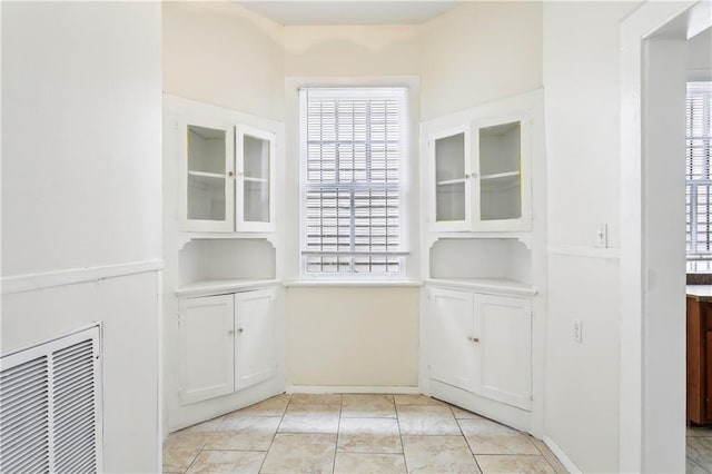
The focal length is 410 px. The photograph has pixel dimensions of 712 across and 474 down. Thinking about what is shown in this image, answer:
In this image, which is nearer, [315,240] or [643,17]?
[643,17]

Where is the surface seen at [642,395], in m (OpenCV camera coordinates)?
(1.14, 0.63, 1.65)

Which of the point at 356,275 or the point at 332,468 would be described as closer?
the point at 332,468

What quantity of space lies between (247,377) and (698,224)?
3693 millimetres

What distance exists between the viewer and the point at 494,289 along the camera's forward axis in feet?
9.25

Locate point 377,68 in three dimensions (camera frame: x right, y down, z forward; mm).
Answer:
(178, -1379, 3395)

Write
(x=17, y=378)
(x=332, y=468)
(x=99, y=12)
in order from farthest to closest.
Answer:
1. (x=332, y=468)
2. (x=99, y=12)
3. (x=17, y=378)

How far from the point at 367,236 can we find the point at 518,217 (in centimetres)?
123

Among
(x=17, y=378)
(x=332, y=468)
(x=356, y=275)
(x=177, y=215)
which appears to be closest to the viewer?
(x=17, y=378)

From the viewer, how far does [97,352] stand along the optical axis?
1425 millimetres

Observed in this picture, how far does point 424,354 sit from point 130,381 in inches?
87.6

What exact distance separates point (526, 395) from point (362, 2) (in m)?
2.98

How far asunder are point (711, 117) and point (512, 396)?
8.94ft

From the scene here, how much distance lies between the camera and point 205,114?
292 cm

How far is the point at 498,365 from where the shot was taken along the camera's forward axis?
2.79m

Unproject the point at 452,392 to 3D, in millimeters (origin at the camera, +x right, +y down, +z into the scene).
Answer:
(720, 1161, 3104)

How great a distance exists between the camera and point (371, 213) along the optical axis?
11.5ft

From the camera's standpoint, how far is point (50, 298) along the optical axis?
1.21 m

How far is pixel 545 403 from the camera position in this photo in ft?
8.38

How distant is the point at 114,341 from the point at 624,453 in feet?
6.98

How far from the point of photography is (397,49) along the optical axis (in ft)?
11.1

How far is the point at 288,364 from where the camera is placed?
3367 mm

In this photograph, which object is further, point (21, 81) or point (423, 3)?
point (423, 3)
